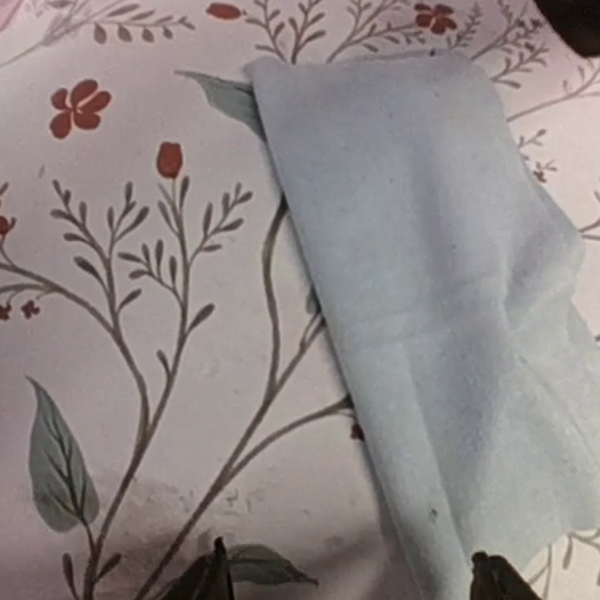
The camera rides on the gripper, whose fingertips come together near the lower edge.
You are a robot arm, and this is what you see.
In your own frame, how far and which ways do you need to move to touch the light blue cloth at (x=444, y=259)?
0.022 metres right, 0.043 metres up, 0.057 metres forward
